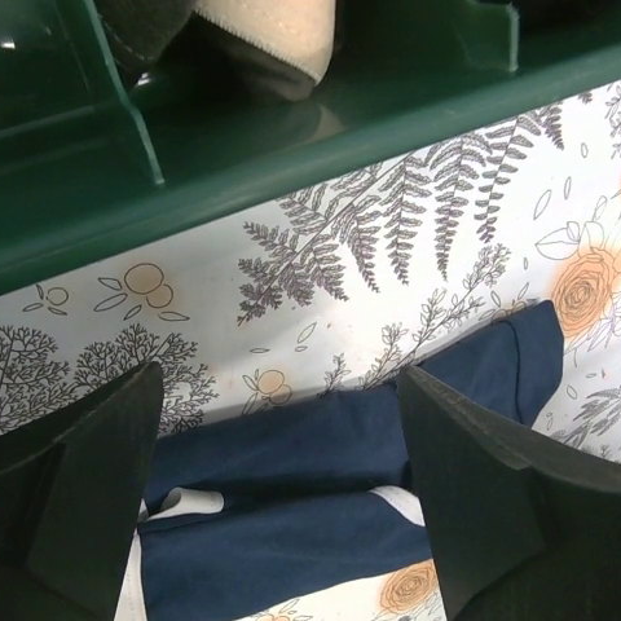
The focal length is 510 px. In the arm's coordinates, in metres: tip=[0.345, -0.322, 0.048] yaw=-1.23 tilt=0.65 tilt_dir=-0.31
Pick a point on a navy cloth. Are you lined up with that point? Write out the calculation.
Navy cloth: pixel (300, 529)
Going straight down, the gripper lands at: (246, 341)
Offset right in the image ≈ 0.012 m
Offset up in the image ≈ -0.069 m
Image right, in the arm's axes = (cos(yaw), sin(yaw)) = (cos(-1.23), sin(-1.23)) = (0.334, -0.942)
Image up, in the arm's axes = (-sin(yaw), cos(yaw)) = (0.942, 0.334)
Move = offset right × image right + offset up × image up = 0.012 × (0.334, -0.942) + (-0.069) × (0.942, 0.334) = (-0.061, -0.034) m
Target = tip + move = (0.345, -0.322) + (-0.061, -0.034) = (0.284, -0.356) m
Distance to move = √((-0.061)² + (-0.034)²) = 0.070 m
Lined up (within 0.02 m)? 0.070 ≥ 0.02, so no
